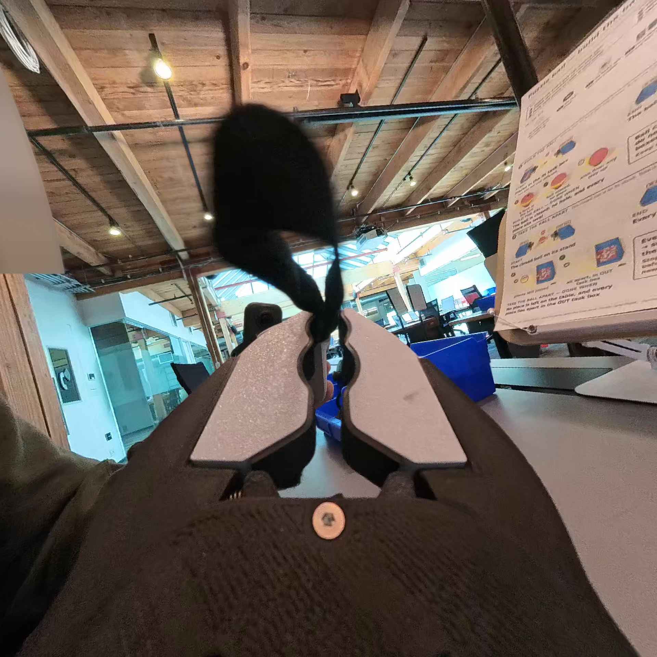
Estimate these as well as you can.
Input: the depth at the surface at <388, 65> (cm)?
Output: 289.9 centimeters
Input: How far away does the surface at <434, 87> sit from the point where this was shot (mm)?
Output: 3382 millimeters
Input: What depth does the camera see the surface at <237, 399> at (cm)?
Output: 7.9 centimeters
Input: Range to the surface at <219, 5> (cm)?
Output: 202.0 centimeters
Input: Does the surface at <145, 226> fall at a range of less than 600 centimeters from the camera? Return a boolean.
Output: true
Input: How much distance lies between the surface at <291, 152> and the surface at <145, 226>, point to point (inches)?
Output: 207.5 inches
